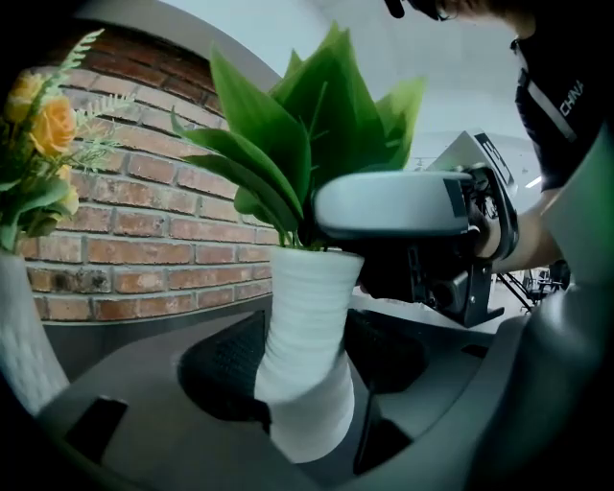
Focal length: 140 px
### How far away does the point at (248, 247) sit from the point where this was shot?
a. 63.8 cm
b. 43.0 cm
b

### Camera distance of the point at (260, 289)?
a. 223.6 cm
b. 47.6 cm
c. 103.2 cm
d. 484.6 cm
b

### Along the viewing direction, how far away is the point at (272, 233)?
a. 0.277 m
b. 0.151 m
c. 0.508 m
c

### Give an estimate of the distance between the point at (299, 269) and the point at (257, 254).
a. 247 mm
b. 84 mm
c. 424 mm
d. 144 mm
c

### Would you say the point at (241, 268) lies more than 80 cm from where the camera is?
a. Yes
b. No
b

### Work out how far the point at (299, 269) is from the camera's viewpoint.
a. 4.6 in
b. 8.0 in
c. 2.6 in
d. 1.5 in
c

